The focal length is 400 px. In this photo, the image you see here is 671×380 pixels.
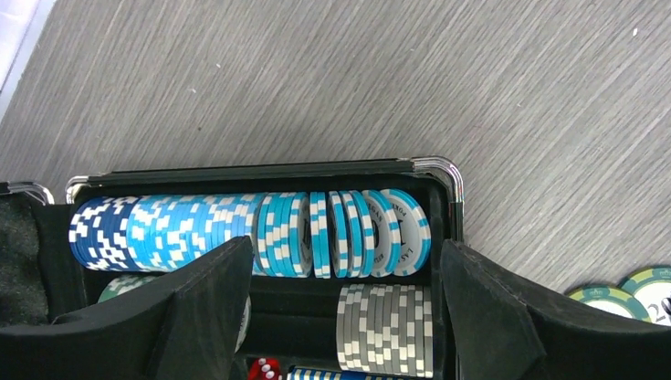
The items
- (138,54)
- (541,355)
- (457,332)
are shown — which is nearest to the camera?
(541,355)

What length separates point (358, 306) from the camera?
0.17 meters

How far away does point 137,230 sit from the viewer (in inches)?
7.49

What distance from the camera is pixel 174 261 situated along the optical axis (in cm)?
18.8

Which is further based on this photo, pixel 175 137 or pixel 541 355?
pixel 175 137

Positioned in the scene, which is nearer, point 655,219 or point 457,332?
point 457,332

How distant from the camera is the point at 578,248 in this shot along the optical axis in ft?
0.58

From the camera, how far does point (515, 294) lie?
8.6 centimetres

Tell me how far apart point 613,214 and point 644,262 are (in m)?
0.03

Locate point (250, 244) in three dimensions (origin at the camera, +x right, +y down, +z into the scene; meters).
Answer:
(-0.031, 0.020, 0.147)

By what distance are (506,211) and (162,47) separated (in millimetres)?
206

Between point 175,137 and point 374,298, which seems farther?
point 175,137

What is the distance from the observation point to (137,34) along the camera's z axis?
231mm

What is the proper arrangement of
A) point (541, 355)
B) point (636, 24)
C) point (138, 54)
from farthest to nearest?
point (138, 54), point (636, 24), point (541, 355)

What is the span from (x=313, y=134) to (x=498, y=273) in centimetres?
13.0

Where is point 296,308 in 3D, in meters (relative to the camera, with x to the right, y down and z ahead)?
(-0.021, 0.064, 0.215)

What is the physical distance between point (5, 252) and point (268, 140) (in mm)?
143

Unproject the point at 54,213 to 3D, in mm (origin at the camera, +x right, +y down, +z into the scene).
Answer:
(-148, 12, 213)

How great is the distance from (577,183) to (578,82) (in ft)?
0.15

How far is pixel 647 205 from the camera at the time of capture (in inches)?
6.60

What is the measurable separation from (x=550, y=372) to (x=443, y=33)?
6.24 inches

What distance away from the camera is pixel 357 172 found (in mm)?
169

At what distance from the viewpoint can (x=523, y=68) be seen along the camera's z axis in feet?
0.57
